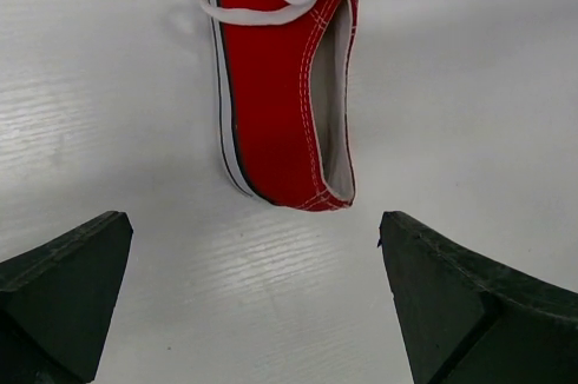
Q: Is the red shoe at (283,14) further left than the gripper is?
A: Nope.
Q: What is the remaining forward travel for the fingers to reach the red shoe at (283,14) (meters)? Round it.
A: 0.11 m.
